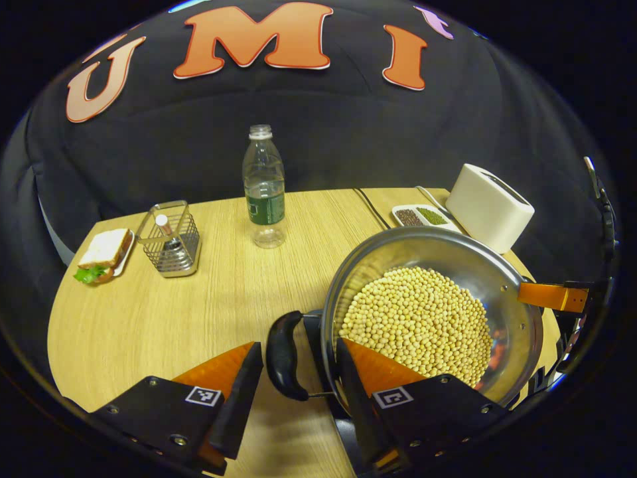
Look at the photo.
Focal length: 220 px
- pixel x=312, y=185 farther than pixel x=217, y=361 by: 39.5 cm
